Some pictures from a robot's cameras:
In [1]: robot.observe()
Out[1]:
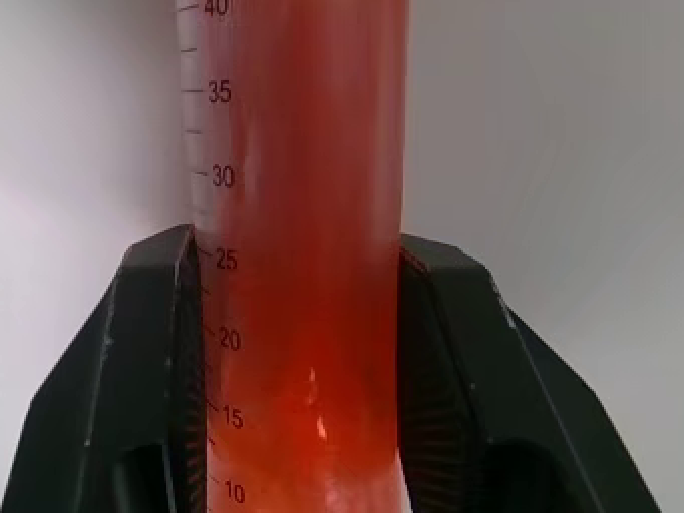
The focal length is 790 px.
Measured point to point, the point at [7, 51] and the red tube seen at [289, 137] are 51 mm apart.
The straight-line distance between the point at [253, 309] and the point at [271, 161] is 17 mm.
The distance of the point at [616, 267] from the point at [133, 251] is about 67 mm.
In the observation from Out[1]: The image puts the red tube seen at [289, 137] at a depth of 81 mm.
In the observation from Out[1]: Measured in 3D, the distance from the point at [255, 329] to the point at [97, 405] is 27 mm.
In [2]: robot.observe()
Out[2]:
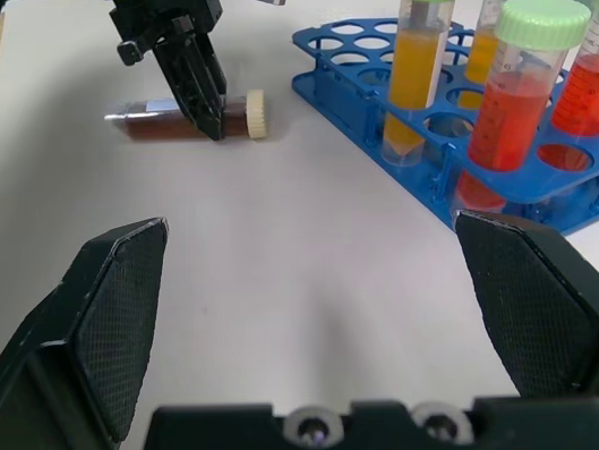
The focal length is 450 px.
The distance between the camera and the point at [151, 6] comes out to 252 mm.
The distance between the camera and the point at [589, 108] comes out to 237 mm.
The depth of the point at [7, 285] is 226 mm.
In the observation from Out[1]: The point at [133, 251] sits 89 mm from the camera.
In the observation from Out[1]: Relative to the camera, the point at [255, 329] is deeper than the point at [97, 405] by 24 mm.
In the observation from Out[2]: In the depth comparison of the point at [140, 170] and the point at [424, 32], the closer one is the point at [424, 32].
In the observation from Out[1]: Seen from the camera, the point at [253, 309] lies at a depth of 88 mm.
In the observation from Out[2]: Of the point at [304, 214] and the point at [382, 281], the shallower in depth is the point at [382, 281].
